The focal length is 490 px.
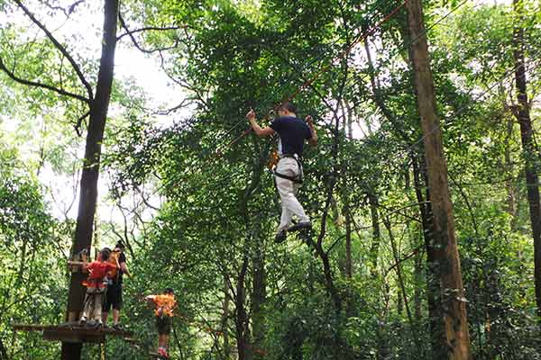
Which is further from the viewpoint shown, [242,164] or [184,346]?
[184,346]

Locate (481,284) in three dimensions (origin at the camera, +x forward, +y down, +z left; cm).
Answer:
(787, 169, -340)

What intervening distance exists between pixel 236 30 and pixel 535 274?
769cm

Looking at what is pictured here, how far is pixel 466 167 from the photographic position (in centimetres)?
1070

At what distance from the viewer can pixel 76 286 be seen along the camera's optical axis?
8680mm

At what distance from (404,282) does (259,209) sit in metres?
5.17

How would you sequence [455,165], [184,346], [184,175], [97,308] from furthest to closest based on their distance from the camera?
[184,346], [455,165], [184,175], [97,308]

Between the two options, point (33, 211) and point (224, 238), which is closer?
point (224, 238)

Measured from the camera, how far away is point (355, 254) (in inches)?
645

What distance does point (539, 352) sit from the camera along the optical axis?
24.0 ft

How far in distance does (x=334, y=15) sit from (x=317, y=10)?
0.33 m

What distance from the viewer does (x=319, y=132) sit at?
905cm

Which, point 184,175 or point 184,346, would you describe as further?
point 184,346

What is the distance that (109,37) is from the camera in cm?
1036

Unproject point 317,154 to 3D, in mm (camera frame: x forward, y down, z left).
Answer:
(8469, -445, -820)

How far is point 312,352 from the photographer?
28.3ft

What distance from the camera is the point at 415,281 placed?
10.0 m

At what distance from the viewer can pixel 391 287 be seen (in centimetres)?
1300

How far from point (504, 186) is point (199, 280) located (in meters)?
8.00

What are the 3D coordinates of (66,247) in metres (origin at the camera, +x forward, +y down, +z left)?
(14.47, 1.99, 6.04)

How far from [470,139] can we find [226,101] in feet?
15.5

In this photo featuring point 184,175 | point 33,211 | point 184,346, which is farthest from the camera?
point 184,346

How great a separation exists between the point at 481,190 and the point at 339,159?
6906 millimetres
